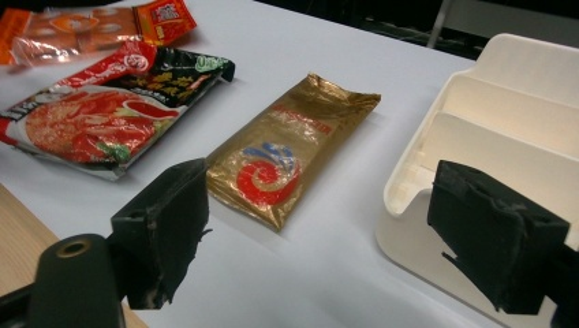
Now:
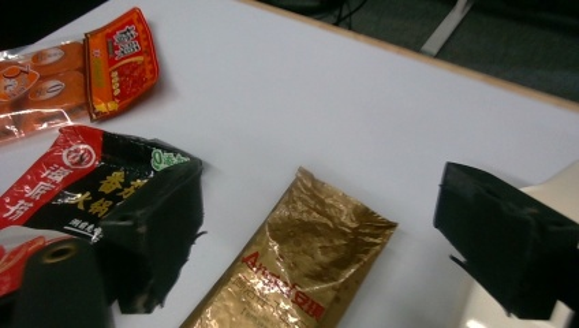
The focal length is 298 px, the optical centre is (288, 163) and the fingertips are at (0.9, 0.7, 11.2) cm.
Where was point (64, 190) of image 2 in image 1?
[126, 76]
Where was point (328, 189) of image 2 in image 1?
[329, 85]
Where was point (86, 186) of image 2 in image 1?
[143, 77]
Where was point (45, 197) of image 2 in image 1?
[112, 76]
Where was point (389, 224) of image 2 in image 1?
[374, 98]
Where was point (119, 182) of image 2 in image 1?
[168, 78]
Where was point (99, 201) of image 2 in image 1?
[153, 84]
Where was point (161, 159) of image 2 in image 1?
[205, 62]
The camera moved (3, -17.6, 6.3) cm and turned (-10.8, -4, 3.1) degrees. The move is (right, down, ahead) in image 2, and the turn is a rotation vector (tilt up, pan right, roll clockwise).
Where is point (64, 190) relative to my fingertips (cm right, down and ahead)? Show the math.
Match in image 1: (126, 76)
Lens distortion: small
Corrected for the turn = (126, 76) rotated by (10.8, 4, -3.1) degrees = (135, 24)
Parallax in y = 24 - 190 = -166 px
Pixels from centre = 24 - 163 = -139 px
Depth = (focal length × move down - pixels from centre × move ahead) / parallax = (298 × (-17.6) - (-139) × 6.3) / (-166) = (-5244.8 - (-875.7)) / (-166) = -4369.1 / (-166) = 26.3 cm
Right of the camera ≈ -20.0 cm
Down from the camera ≈ 2.4 cm
Offset = (right, down, depth) - fingertips = (-20.0, 2.4, 26.3) - (0.9, 0.7, 11.2) = (-20.9, 1.7, 15.1) cm
If I closed now, would that point be between the fingertips? no
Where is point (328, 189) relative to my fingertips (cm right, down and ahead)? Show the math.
Match in image 1: (329, 85)
Lens distortion: small
Corrected for the turn = (329, 85) rotated by (10.8, 4, -3.1) degrees = (348, 17)
Parallax in y = 17 - 189 = -172 px
Pixels from centre = 17 - 163 = -146 px
Depth = (focal length × move down - pixels from centre × move ahead) / parallax = (298 × (-17.6) - (-146) × 6.3) / (-172) = (-5244.8 - (-919.8)) / (-172) = -4325 / (-172) = 25.1 cm
Right of the camera = (x - centre x) × depth / focal length = (328 - 288) × 25.1 / 298 = 3.4 cm
Down from the camera = (y - centre y) × depth / focal length = (189 - 163) × 25.1 / 298 = 2.2 cm
Offset = (right, down, depth) - fingertips = (3.4, 2.2, 25.1) - (0.9, 0.7, 11.2) = (2.5, 1.5, 13.9) cm
If I closed now, would that point be between the fingertips? no
